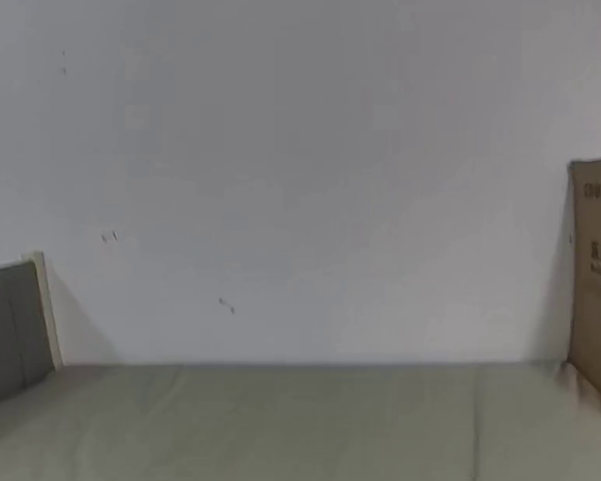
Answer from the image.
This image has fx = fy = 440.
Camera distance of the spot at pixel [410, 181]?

108.9 cm

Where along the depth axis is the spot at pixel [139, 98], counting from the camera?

115.4 cm

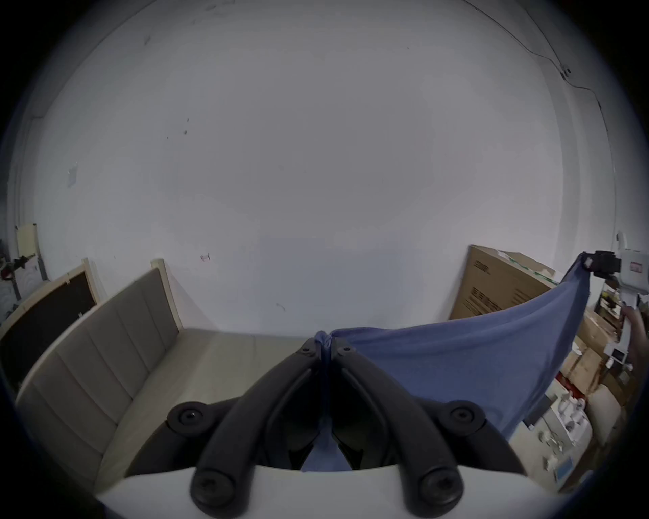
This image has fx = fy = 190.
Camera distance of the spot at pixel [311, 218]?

72.2 cm

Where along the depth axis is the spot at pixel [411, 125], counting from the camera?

60.9 cm

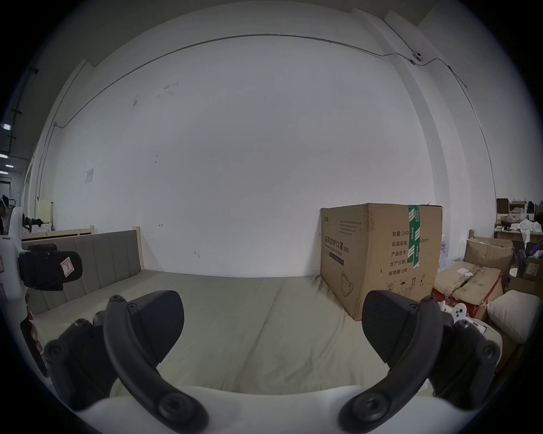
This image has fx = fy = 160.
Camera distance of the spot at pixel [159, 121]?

110.5 cm

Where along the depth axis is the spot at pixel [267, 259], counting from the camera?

113.8 cm

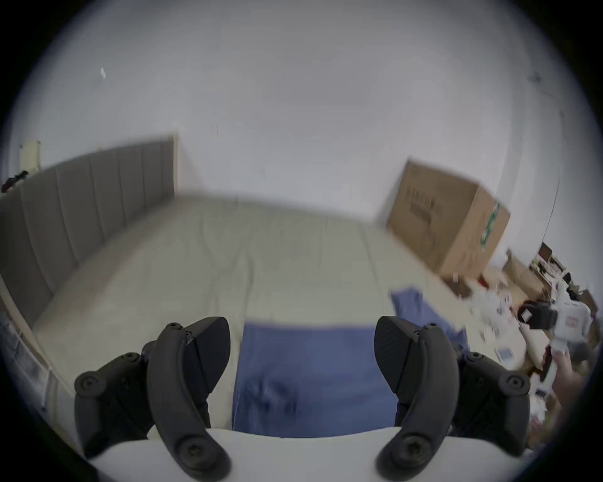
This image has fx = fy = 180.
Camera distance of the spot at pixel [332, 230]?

90.9 cm

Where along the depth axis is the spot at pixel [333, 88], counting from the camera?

77.6 cm

